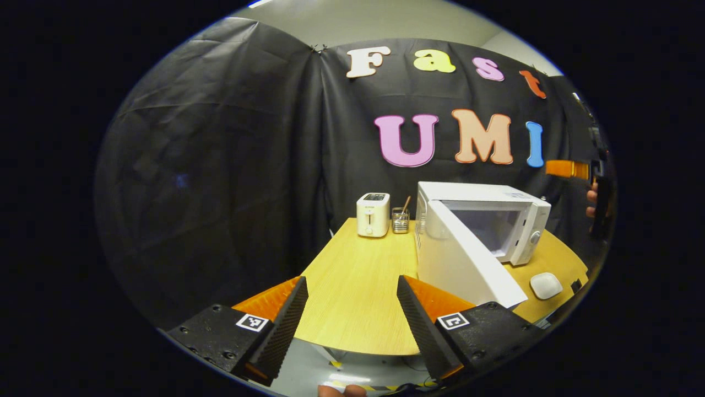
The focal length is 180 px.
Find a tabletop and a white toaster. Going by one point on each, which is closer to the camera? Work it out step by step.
Tabletop: at (358, 275), depth ≈ 44.2 cm
White toaster: at (373, 214), depth ≈ 63.7 cm
Comparison: 44.2 < 63.7
Closer: tabletop
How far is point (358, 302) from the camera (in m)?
0.341
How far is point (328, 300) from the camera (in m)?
0.346
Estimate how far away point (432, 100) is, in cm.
66.4
